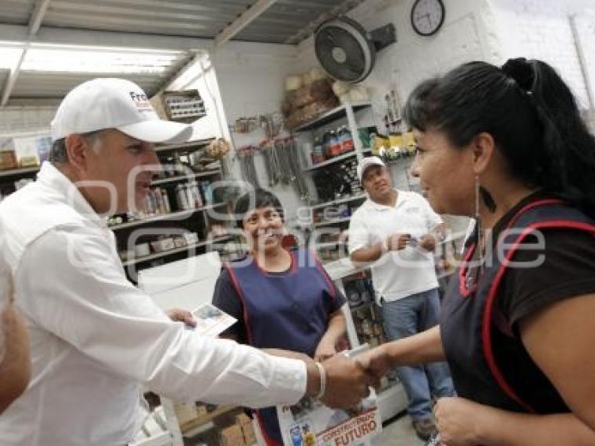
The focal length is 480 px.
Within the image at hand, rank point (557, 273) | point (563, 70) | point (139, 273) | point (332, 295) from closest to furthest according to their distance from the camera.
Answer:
1. point (557, 273)
2. point (332, 295)
3. point (139, 273)
4. point (563, 70)

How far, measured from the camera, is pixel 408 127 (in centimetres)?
125

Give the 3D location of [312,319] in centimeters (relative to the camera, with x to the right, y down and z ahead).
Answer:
(7, 44, 220)

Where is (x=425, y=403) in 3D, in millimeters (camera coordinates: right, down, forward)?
(954, 1344, 3586)

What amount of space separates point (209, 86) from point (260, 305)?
13.9 ft

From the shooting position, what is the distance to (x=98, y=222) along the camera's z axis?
157 centimetres

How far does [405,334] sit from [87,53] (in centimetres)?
411

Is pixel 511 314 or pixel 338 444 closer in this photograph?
pixel 511 314

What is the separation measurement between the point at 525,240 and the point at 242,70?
219 inches

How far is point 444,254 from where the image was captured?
410 cm

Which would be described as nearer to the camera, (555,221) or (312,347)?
(555,221)

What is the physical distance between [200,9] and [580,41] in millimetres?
4481

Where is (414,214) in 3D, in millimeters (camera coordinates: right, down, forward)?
(895, -63, 3706)

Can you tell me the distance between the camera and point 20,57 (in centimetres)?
466

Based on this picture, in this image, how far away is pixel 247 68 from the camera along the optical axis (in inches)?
238

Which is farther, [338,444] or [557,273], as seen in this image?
[338,444]

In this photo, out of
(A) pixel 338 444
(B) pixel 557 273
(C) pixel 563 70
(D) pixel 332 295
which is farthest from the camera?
(C) pixel 563 70

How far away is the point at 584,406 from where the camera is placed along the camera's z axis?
32.4 inches

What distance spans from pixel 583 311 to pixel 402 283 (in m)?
2.82

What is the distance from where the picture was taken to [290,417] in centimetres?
189

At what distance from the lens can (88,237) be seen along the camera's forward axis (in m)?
1.34

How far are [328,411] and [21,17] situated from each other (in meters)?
4.31

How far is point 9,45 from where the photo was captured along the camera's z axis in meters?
4.36
